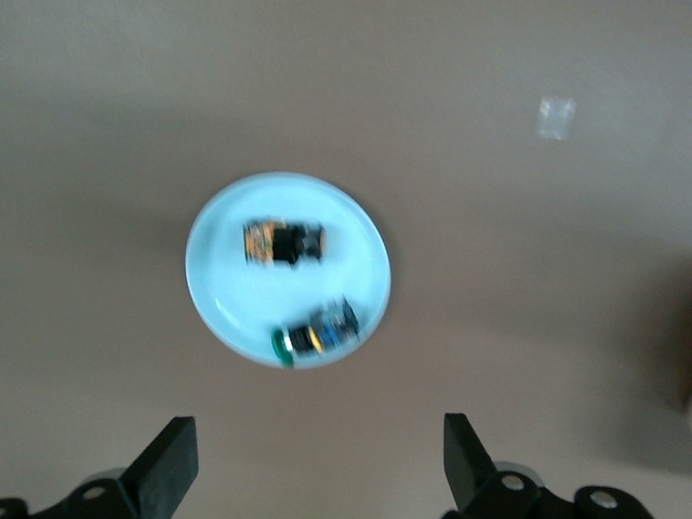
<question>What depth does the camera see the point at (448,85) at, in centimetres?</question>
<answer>~33.6 cm</answer>
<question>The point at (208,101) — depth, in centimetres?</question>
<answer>~34.5 cm</answer>
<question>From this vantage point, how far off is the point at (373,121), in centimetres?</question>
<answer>~34.8 cm</answer>
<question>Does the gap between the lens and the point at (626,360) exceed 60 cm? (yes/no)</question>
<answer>No</answer>
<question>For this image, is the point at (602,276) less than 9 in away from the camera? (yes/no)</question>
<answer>No</answer>
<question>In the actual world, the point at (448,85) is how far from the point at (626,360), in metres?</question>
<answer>~0.326 m</answer>
